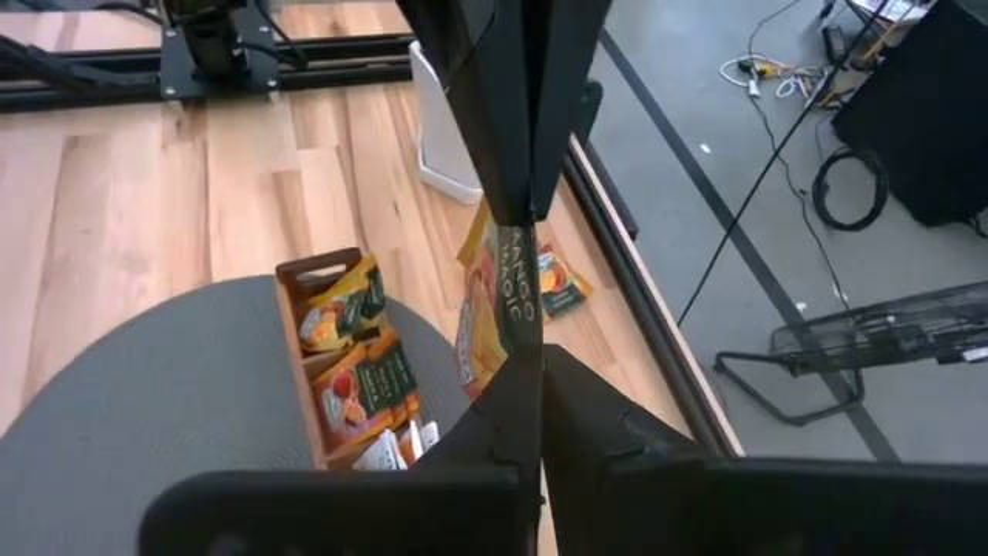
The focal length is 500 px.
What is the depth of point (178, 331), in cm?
43.0
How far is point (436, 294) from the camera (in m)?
0.488
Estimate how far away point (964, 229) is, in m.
1.903
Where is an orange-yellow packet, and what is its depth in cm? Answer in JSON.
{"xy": [348, 388], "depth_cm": 38.3}
